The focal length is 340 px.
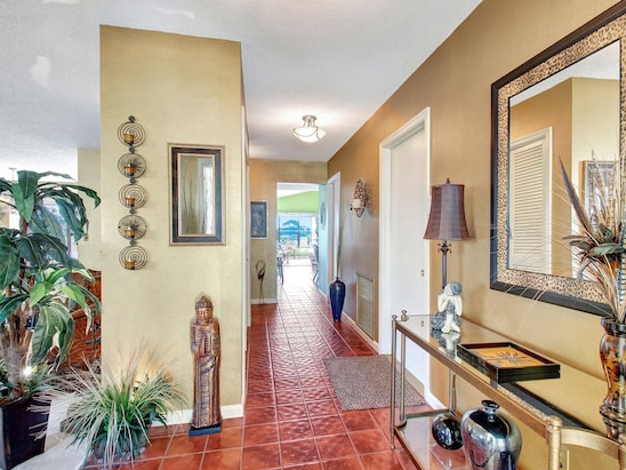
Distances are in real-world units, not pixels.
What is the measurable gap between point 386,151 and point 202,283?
232cm

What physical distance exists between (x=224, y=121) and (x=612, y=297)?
2.37m

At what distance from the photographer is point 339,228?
18.4 feet

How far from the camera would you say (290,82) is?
3.16 metres

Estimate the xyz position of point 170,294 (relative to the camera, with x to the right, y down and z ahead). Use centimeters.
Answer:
(-99, 41, 244)

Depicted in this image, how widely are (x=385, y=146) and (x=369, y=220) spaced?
933mm

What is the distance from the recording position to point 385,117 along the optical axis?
3.56 meters

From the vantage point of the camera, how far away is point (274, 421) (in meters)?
2.45

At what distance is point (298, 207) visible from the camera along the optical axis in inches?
533

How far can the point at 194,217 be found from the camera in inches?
96.9

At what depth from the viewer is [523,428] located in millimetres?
1660

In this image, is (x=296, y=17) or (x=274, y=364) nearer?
(x=296, y=17)

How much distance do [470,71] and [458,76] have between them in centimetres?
13

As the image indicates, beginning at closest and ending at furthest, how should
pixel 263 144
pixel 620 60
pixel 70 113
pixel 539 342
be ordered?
pixel 620 60
pixel 539 342
pixel 70 113
pixel 263 144

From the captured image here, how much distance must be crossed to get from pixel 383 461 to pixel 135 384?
171 cm

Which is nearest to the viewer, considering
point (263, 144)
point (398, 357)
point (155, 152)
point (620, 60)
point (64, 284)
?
point (620, 60)

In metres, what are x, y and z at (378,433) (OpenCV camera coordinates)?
(0.44, 1.33, 2.25)

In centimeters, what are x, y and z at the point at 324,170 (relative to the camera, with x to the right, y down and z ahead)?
(25, -128, 683)

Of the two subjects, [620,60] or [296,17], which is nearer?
[620,60]

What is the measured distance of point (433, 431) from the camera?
1905 mm

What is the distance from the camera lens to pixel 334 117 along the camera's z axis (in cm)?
408

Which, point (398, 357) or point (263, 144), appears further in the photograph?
point (263, 144)

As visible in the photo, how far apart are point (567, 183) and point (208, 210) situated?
212 cm
